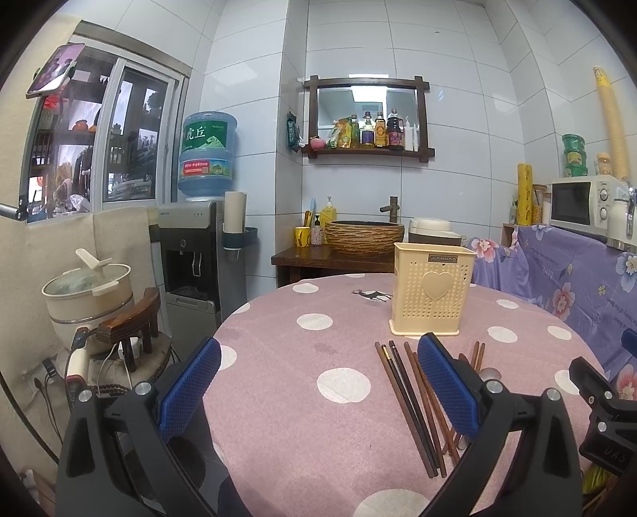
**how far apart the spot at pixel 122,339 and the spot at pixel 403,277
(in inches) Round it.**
21

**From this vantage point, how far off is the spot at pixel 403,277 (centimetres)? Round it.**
38

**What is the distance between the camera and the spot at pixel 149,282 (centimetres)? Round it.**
90

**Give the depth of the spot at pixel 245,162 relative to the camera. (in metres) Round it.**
1.06

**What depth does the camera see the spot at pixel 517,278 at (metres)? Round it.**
0.82

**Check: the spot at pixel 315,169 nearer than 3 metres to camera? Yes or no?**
Yes

